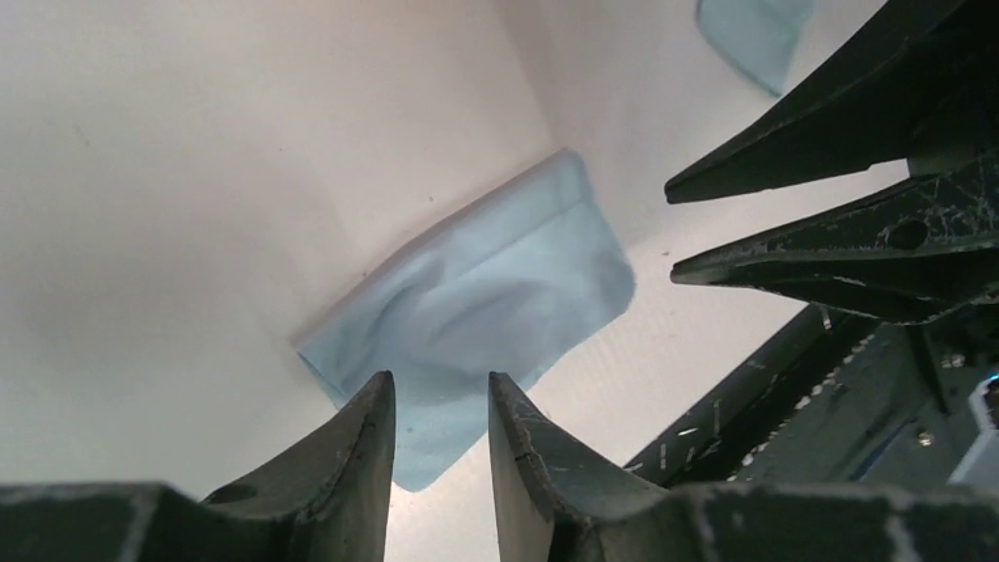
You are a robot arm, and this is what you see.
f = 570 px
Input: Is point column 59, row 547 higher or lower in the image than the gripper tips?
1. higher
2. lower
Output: 2.
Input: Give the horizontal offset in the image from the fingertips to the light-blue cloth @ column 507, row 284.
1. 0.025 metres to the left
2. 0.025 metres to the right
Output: 2.
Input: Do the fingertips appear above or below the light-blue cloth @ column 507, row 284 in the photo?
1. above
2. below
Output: 2.
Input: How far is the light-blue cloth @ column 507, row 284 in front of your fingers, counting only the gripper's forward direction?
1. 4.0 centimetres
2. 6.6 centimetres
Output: 2.
